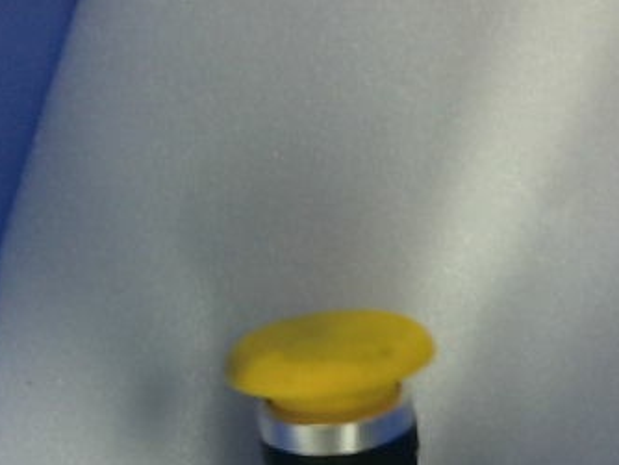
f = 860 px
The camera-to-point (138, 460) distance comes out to 7.4in.
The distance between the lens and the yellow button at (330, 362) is 6.3in.
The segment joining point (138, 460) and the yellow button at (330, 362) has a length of 2.2in.
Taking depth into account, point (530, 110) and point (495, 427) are 2.7in apart.
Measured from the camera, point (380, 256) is 7.2in away.
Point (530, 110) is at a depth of 7.0in.
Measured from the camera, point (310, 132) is 7.1in away.
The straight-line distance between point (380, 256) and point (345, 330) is 0.7in.
